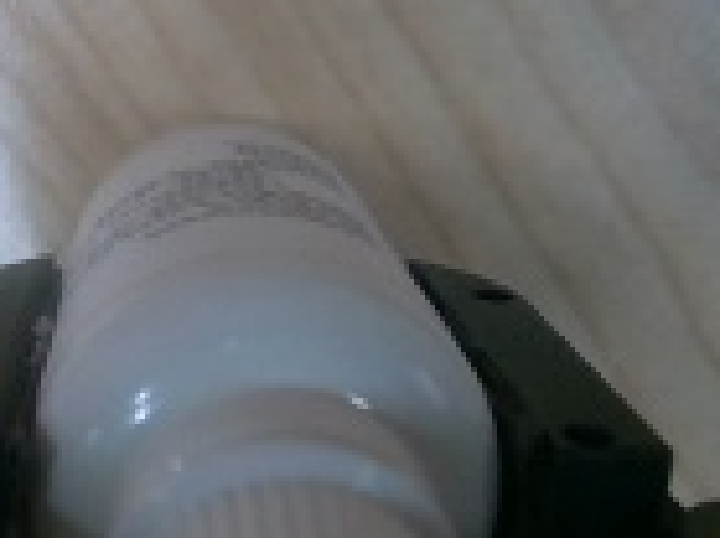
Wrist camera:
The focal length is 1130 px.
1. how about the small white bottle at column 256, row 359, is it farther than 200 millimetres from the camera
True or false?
false
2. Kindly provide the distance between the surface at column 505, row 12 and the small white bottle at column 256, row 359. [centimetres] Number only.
5.5
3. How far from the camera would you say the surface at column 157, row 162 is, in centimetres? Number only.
10.6
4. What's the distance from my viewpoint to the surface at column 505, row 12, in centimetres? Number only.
11.4
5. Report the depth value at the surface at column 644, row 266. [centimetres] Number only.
12.5
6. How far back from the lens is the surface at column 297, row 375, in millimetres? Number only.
74
